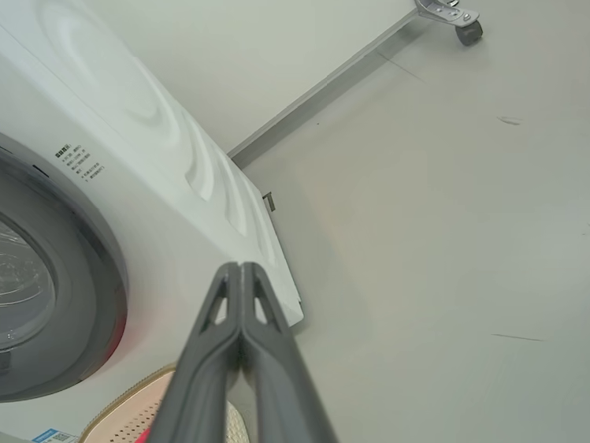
Is pixel 440,331 at less than 400 millimeters from the camera? Yes or no? no
Give the 3D distance separating pixel 102,397 and pixel 482,354. In millimetres, please. Digits only. 587
Please estimate how far pixel 440,331 lies from pixel 196,176. In millimetres, please. Digits only. 411
Pixel 104,314 is how far from pixel 272,253 in millimetres? Digits only. 327
For my depth test, please say which of pixel 272,253 and pixel 104,314 is the farther object. pixel 272,253
Tell me the distance between the camera and pixel 196,176. In millimetres, please. Digits only. 596
Please verify whether the lens is less than 1000 millimeters from pixel 482,354. Yes or no? yes
